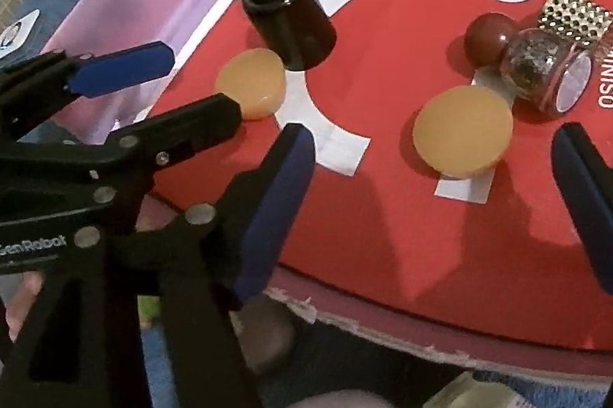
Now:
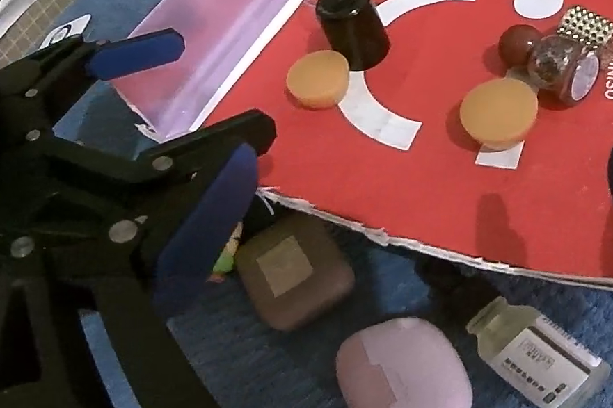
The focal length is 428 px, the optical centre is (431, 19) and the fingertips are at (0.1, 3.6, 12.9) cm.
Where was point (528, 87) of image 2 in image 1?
[501, 96]
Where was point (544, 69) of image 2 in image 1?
[521, 74]
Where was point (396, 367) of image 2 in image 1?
out of view
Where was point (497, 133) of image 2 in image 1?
[460, 162]
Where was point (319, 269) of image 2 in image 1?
[251, 326]
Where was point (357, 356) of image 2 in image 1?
out of view
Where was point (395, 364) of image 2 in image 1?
out of view
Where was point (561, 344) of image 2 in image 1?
out of view
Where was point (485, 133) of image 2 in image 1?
[446, 157]
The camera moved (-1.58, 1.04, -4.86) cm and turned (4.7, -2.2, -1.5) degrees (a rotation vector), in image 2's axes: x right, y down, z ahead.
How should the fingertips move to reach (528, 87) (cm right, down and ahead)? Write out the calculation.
In image 1: (501, 96)
Lens distortion: small
Corrected for the turn = (501, 96) rotated by (-4.7, 2.2, 1.5) degrees = (517, 136)
Parallax in y = 136 − 87 = 49 px
Pixels from centre = 136 − 19 = 117 px
Depth = (focal length × move down − pixels from centre × move ahead) ÷ parallax = (428 × 1.04 − 117 × (-4.86)) ÷ 49 = (445.12 − (-568.62)) ÷ 49 = 1013.74 ÷ 49 = 20.7 cm
Right of the camera = (x − centre x) × depth ÷ focal length = (528 − 431) × 20.7 ÷ 428 = 4.7 cm
Down from the camera = (y − centre y) × depth ÷ focal length = (87 − 19) × 20.7 ÷ 428 = 3.3 cm
Offset = (right, down, depth) − fingertips = (4.7, 3.3, 20.7) − (0.1, 3.6, 12.9) = (4.6, -0.3, 7.8) cm
Between the fingers? no
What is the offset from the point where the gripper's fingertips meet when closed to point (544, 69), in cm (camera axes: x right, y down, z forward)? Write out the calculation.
In image 1: (521, 74)
Lens distortion: small
Corrected for the turn = (521, 74) rotated by (-4.7, 2.2, 1.5) degrees = (538, 113)
Parallax in y = 113 − 69 = 44 px
Pixels from centre = 113 − 19 = 94 px
Depth = (focal length × move down − pixels from centre × move ahead) ÷ parallax = (428 × 1.04 − 94 × (-4.86)) ÷ 44 = (445.12 − (-456.84)) ÷ 44 = 901.96 ÷ 44 = 20.5 cm
Right of the camera ≈ 5.6 cm
Down from the camera ≈ 2.4 cm
Offset = (right, down, depth) − fingertips = (5.6, 2.4, 20.5) − (0.1, 3.6, 12.9) = (5.5, -1.2, 7.6) cm
Between the fingers? no
